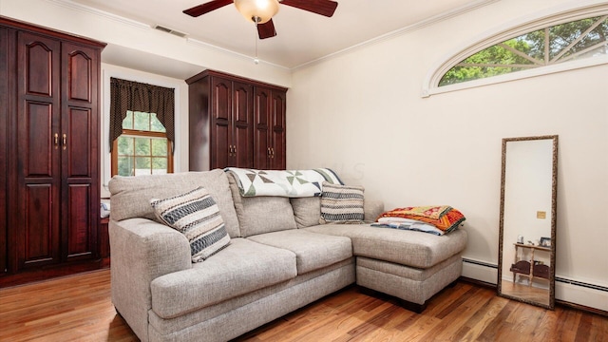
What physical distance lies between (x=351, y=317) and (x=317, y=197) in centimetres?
130

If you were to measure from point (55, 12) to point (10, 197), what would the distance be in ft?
5.58

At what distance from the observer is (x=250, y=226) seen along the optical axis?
257cm

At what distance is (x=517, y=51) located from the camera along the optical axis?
2.68 meters

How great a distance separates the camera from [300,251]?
2115mm

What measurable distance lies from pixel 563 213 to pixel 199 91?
416 centimetres

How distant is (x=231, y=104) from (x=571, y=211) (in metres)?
3.76

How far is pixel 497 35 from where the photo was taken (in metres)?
2.75

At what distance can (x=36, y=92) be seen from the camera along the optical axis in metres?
2.78

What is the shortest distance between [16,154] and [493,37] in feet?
14.3

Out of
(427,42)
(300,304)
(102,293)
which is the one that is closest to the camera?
(300,304)

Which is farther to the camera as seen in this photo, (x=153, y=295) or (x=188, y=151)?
(x=188, y=151)

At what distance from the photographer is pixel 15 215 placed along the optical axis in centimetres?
270

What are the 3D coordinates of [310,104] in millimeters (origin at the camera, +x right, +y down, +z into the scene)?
(90, -977, 4484)

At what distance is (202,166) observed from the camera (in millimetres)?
4152

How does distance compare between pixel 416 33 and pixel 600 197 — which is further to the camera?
pixel 416 33

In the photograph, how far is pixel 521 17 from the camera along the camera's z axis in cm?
258

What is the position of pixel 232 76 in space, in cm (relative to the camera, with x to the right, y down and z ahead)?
(-98, -129, 418)

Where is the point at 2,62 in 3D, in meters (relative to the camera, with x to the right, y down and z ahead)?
(-2.57, -0.93, 2.62)

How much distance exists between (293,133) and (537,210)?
320cm

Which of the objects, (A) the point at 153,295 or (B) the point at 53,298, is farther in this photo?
(B) the point at 53,298

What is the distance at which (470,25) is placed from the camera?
2.88m

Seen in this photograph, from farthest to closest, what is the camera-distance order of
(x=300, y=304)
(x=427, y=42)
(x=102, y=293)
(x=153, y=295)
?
(x=427, y=42) > (x=102, y=293) > (x=300, y=304) > (x=153, y=295)
